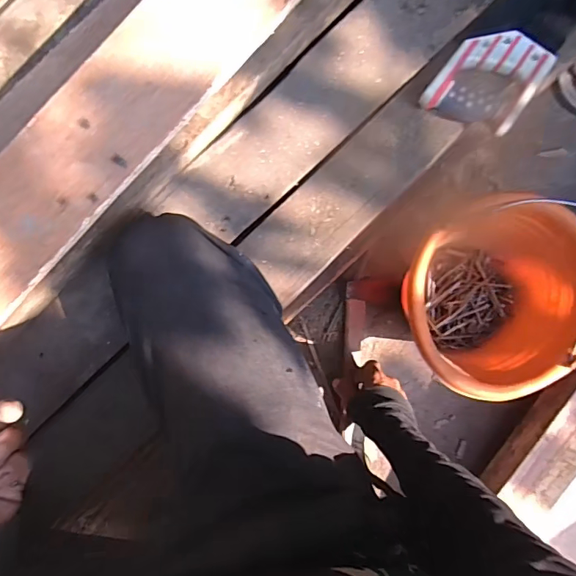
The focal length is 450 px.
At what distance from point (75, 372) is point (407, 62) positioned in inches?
21.85

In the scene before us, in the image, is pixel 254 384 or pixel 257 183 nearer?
pixel 254 384

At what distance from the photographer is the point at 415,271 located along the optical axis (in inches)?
23.04

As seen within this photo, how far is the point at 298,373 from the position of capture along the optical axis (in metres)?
0.447

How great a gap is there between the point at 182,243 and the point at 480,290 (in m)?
0.494

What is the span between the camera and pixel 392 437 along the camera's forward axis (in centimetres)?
55.8

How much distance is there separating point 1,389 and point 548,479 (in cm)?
73.1

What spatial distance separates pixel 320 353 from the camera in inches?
28.48

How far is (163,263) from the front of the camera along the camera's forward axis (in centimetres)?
40.8

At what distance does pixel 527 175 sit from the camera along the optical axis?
775 millimetres

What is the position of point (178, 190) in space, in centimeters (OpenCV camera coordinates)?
(-13.3, -11.5, 53.8)

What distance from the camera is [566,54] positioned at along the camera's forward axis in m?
0.735

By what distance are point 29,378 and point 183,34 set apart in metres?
0.408

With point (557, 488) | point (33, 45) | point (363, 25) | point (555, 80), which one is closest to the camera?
point (33, 45)

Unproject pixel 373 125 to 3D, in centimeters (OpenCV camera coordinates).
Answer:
(11.0, -21.5, 63.0)

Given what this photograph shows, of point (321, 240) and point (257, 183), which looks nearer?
point (257, 183)

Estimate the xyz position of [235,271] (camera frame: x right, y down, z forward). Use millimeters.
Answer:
(-54, -15, 446)

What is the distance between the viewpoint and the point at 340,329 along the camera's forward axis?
0.726 meters

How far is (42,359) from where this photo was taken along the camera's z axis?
51.1cm

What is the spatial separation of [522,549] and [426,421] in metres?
0.376

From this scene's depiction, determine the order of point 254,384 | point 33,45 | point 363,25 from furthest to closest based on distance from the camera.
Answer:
point 363,25, point 33,45, point 254,384

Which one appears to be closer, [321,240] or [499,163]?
[321,240]

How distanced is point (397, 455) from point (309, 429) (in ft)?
0.606
